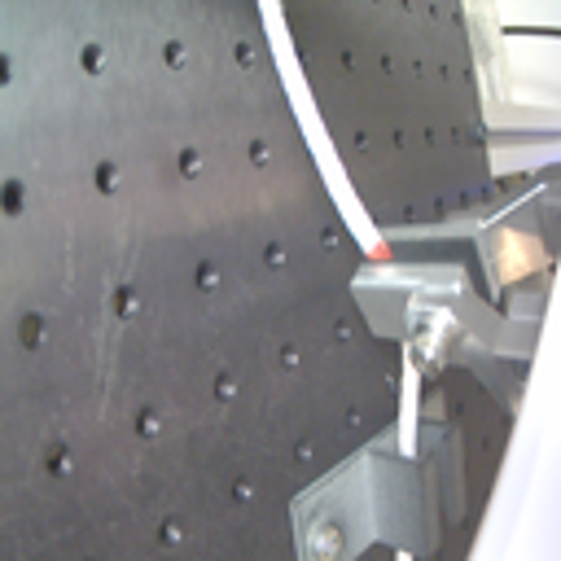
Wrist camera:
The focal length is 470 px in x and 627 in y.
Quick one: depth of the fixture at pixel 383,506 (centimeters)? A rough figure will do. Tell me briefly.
16 cm, roughly.
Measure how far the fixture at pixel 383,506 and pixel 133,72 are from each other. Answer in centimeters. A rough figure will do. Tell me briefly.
They're about 14 cm apart.
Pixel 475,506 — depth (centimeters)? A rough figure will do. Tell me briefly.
Its depth is about 22 cm.
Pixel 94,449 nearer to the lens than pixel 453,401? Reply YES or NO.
YES
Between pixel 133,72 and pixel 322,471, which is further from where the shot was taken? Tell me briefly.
The farther one is pixel 322,471.
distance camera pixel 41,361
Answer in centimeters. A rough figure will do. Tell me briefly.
Estimated at 10 cm.
